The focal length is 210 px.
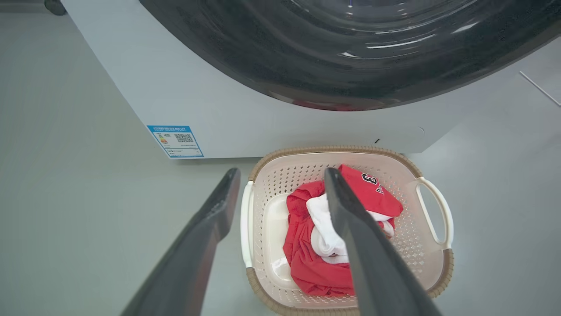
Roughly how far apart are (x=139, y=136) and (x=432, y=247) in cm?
62.7

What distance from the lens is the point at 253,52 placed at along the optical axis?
227 mm

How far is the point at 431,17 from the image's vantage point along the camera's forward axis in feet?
0.768

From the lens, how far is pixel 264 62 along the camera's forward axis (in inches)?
9.29

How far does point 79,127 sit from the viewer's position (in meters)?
0.493

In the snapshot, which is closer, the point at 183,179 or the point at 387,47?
the point at 387,47

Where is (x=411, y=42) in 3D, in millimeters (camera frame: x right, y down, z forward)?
(154, -146, 249)

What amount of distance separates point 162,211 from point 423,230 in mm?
483

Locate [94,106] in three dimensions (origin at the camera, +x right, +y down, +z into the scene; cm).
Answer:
(-46.9, -15.0, 52.3)

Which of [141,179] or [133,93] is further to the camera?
[141,179]

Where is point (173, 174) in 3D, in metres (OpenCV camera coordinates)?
(-0.235, 0.016, 0.472)

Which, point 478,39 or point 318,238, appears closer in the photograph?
point 478,39

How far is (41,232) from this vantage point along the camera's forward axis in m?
0.384

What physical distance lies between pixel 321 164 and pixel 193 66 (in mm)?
258

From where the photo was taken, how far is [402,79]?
0.277m

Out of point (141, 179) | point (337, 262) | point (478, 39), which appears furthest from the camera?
point (141, 179)

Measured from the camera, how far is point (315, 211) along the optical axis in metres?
0.380

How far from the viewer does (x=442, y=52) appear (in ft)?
0.836

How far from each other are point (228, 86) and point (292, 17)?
0.393 feet

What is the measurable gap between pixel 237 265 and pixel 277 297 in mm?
124

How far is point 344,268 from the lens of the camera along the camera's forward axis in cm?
33.1

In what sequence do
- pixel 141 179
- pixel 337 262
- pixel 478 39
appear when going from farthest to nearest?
pixel 141 179, pixel 337 262, pixel 478 39

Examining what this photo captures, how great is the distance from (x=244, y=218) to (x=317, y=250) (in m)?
0.138
